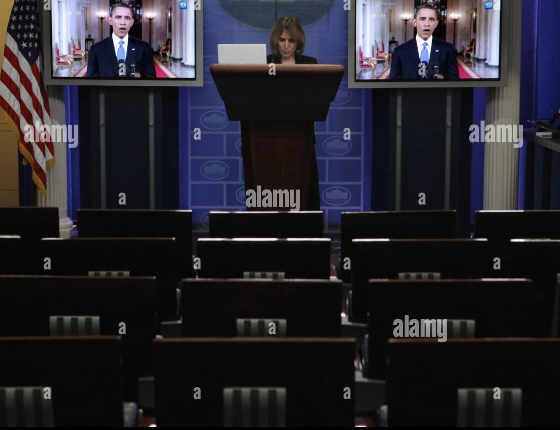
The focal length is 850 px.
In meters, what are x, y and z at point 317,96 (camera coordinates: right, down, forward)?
(0.19, -0.60, 4.27)

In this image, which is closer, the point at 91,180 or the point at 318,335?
the point at 318,335

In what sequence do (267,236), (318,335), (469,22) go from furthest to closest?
(469,22) → (267,236) → (318,335)

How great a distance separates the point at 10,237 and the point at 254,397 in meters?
1.55

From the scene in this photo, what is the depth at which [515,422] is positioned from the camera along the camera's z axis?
82.8 inches

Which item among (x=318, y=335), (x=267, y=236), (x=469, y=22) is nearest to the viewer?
(x=318, y=335)

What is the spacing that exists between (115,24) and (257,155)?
3.04 m

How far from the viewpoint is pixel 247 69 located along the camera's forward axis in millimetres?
4220

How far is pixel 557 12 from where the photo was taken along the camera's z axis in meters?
7.17

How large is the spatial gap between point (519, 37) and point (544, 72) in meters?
0.68

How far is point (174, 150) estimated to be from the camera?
7.34 meters

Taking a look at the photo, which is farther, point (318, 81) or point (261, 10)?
point (261, 10)

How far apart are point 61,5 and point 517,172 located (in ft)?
13.1

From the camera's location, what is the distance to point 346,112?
749cm

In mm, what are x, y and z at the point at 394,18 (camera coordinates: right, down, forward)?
(929, -1597, 6906)

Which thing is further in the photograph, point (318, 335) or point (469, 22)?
point (469, 22)

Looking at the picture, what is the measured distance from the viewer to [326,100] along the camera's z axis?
427 cm

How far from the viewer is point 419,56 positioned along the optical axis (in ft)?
22.8

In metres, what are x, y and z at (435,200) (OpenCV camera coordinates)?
(1.34, -0.12, 7.30)

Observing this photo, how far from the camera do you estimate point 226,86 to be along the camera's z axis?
429cm

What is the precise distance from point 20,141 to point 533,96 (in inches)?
177

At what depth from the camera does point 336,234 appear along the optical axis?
745 centimetres

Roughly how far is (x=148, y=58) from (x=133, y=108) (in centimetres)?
50
